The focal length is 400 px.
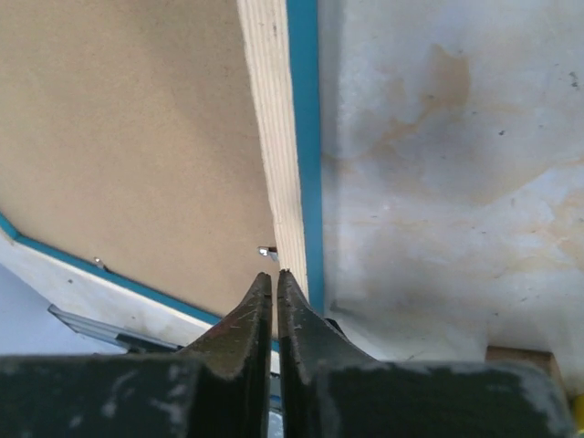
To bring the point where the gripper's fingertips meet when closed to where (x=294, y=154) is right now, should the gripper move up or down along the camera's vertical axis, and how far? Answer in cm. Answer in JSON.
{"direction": "up", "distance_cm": 4.5}

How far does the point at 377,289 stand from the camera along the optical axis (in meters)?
0.213

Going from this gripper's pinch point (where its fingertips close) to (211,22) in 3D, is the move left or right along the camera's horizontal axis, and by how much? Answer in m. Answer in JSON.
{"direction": "left", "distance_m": 0.021}

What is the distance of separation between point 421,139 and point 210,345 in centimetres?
9.8

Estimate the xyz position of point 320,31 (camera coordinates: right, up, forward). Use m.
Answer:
(0.009, 0.058, 0.122)

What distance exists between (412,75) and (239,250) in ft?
0.482

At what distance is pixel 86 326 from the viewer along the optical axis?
2.170 ft

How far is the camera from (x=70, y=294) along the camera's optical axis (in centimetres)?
54.4

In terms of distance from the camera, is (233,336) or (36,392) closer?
(36,392)

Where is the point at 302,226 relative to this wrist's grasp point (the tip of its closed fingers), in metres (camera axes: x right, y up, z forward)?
(0.010, 0.018, 0.023)

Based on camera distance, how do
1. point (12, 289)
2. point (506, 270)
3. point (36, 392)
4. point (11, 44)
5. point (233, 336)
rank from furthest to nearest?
point (12, 289) → point (11, 44) → point (506, 270) → point (233, 336) → point (36, 392)

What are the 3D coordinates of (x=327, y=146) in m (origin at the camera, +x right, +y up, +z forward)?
(0.014, 0.028, 0.155)

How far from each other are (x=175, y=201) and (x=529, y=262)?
6.95 inches

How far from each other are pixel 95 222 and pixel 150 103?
15.5 centimetres

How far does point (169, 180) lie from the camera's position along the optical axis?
21.2cm

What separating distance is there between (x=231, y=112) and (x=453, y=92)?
0.272 ft

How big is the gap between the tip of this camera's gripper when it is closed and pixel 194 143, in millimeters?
76

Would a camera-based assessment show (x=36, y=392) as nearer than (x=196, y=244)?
Yes

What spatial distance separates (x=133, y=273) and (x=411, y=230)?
25.6cm

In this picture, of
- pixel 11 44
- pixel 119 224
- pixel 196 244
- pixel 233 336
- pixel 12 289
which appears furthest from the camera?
pixel 12 289

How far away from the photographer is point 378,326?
0.241 meters

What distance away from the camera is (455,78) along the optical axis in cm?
11.6

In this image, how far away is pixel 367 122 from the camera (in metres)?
0.140

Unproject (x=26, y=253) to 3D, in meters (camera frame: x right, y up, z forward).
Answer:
(-0.332, -0.043, 0.483)

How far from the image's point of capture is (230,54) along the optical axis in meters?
0.138

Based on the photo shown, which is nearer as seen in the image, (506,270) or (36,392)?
(36,392)

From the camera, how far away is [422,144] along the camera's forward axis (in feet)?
0.448
